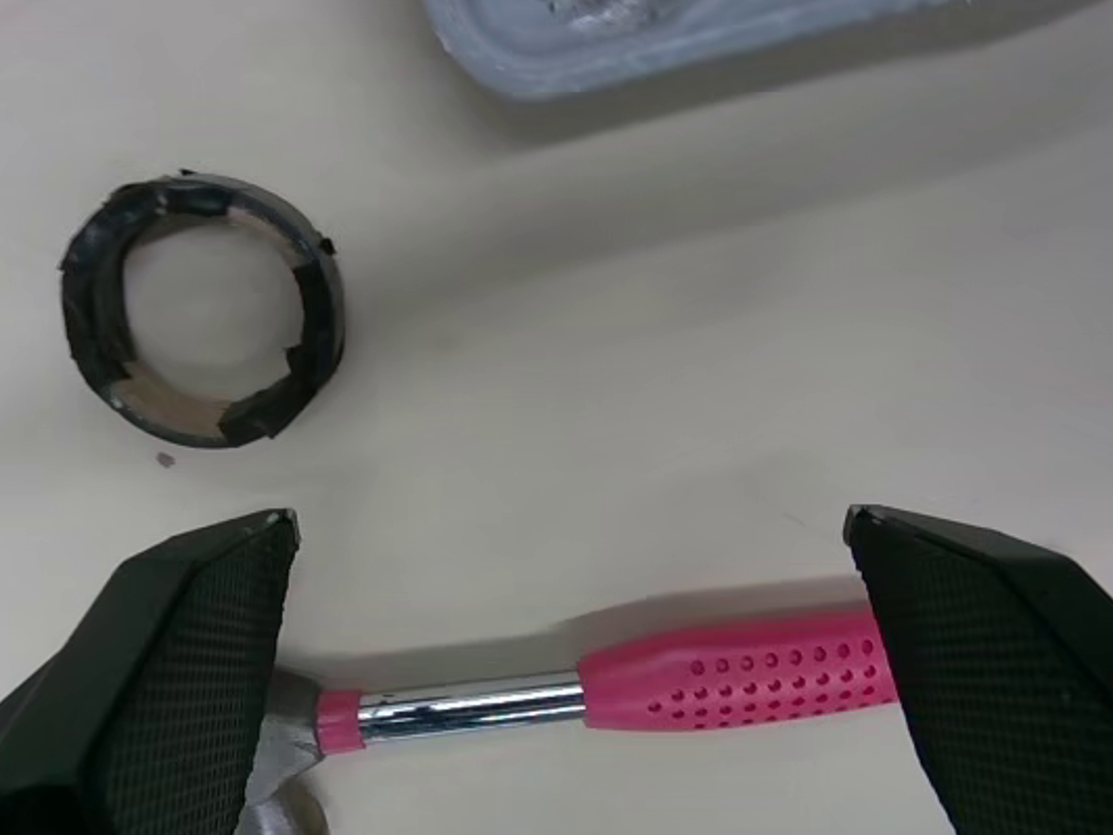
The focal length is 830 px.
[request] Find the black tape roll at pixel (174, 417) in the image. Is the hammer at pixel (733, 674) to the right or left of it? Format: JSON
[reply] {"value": "right"}
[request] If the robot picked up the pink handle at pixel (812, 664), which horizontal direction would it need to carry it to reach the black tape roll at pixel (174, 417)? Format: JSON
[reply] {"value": "left"}
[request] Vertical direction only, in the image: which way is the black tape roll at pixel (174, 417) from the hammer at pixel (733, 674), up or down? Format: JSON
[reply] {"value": "up"}
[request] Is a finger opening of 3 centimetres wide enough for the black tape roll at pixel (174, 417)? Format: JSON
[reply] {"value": false}
